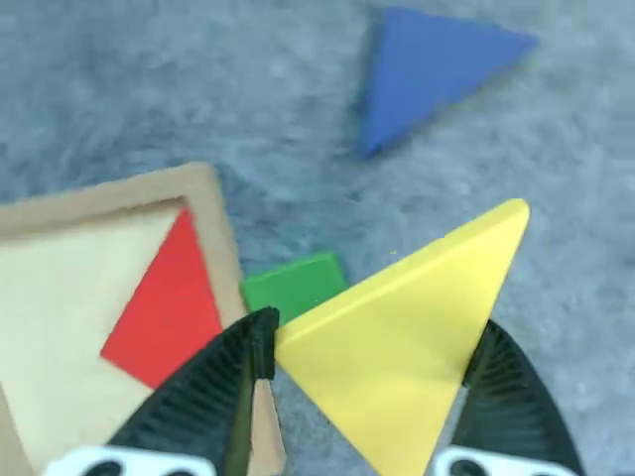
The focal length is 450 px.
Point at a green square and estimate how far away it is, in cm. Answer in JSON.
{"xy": [301, 285], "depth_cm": 15.5}
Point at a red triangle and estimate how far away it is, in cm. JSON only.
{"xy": [169, 321], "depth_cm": 16.1}
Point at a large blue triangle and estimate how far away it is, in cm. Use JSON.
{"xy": [433, 59], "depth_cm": 13.6}
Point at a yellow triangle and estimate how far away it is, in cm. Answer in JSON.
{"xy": [380, 354], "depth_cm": 11.3}
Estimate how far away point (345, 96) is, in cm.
15.0
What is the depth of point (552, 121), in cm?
14.5
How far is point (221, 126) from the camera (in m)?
0.157
